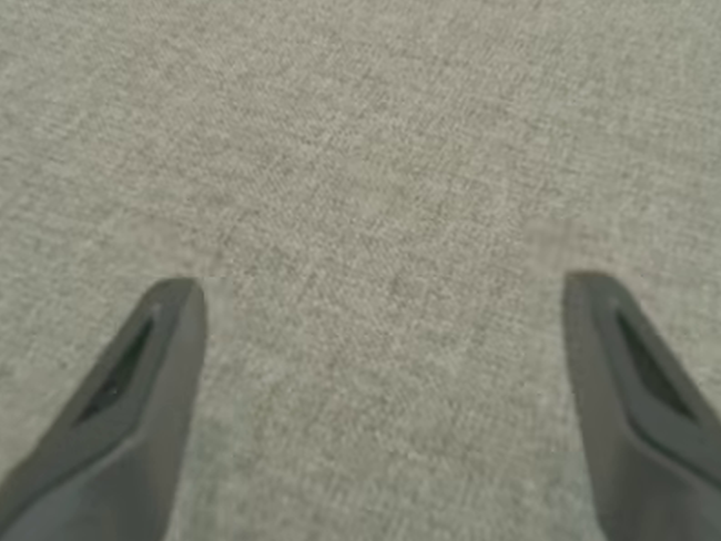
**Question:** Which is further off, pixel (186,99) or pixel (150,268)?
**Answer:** pixel (186,99)

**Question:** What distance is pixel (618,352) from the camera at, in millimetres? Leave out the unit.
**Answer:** 92

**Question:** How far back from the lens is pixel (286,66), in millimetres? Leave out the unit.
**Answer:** 174

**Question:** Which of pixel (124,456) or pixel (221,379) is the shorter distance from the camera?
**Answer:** pixel (124,456)

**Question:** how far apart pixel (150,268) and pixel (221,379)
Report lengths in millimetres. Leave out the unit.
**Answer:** 23

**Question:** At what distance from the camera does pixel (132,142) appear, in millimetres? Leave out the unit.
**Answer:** 155

